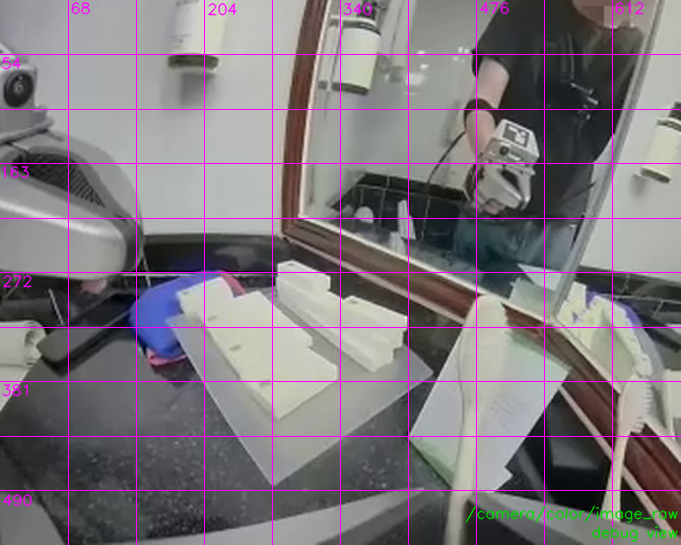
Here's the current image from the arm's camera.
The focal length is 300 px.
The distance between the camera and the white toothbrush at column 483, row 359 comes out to 104 millimeters.
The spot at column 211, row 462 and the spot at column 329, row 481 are 108 millimeters apart.
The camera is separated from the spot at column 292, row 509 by 208 millimeters.
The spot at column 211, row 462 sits 250 millimeters from the camera.
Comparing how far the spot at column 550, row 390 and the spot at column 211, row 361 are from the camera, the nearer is the spot at column 550, row 390.
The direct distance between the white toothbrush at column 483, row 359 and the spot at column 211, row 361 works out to 274 millimeters.
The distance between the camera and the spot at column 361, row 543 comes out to 59 millimeters.
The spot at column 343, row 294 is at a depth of 400 millimeters.
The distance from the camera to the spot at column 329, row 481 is 229 millimeters.
